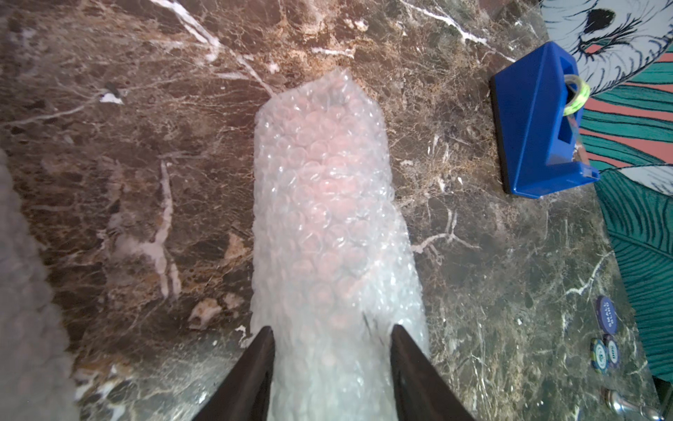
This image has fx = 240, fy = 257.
camera distance point [506, 352] minus point [318, 225] (mm): 135
d(point [545, 13], point [264, 348]) (mm): 729
camera-to-point [365, 295] distance (mm): 94
3D dist point [318, 225] to point [365, 295] (mm): 32
true distance point [506, 352] to point [432, 151] (mm): 202
point [245, 17] distance from viewpoint (mm): 173
estimated depth of point [264, 348] (mm): 81
